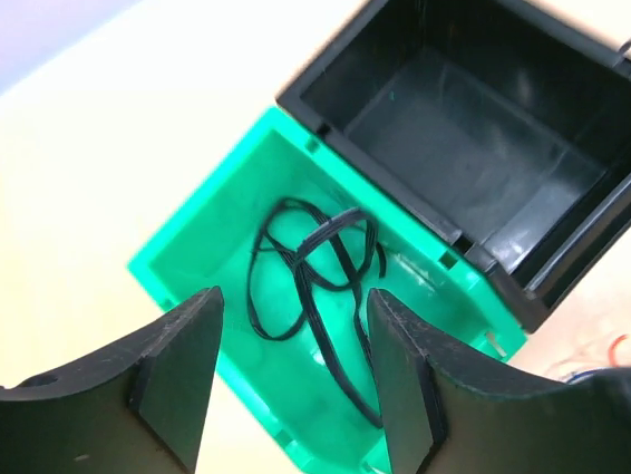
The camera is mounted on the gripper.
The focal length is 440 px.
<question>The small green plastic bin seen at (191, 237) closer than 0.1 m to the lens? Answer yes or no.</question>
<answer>no</answer>
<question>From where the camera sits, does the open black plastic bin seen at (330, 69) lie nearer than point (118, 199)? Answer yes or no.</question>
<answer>yes</answer>
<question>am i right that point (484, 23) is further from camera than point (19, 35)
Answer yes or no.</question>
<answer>no</answer>
